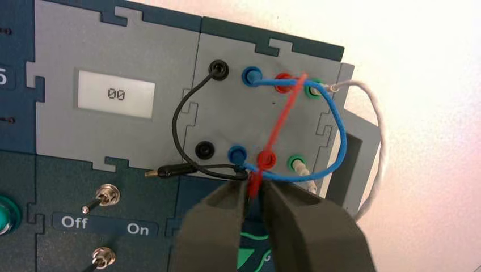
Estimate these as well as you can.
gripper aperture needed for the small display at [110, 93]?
about 25 mm
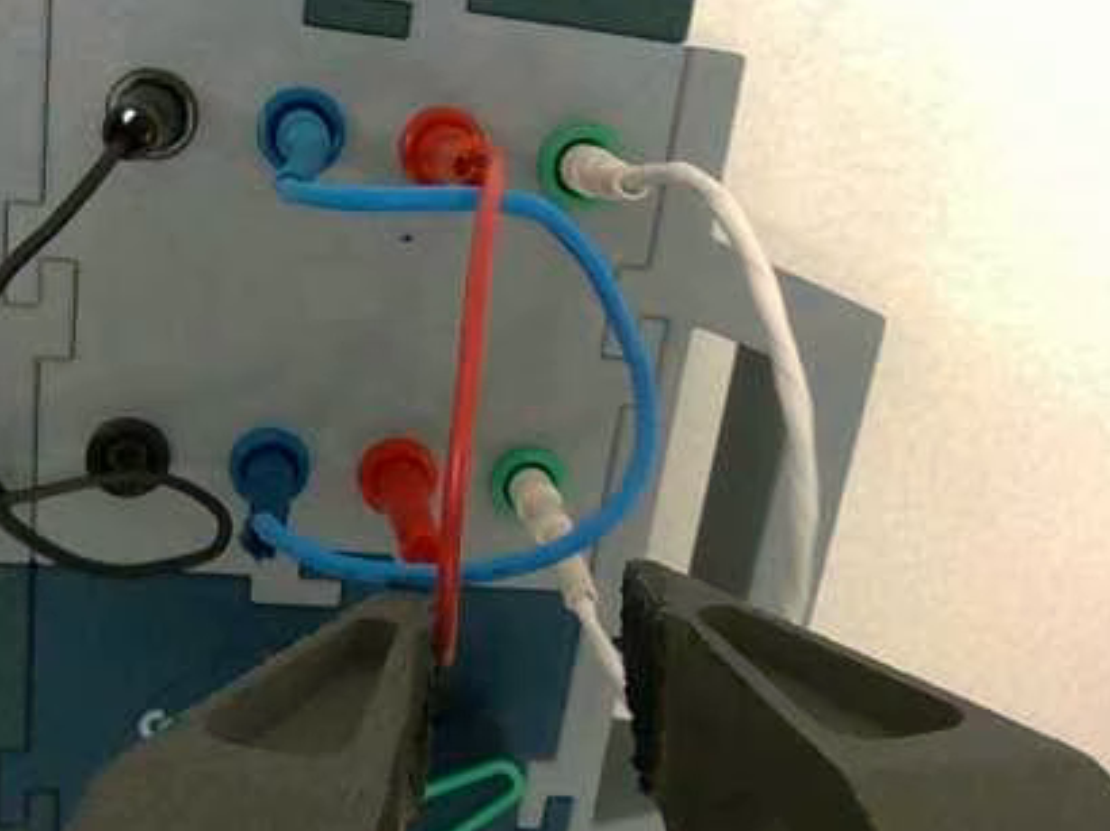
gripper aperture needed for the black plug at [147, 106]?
about 13 mm
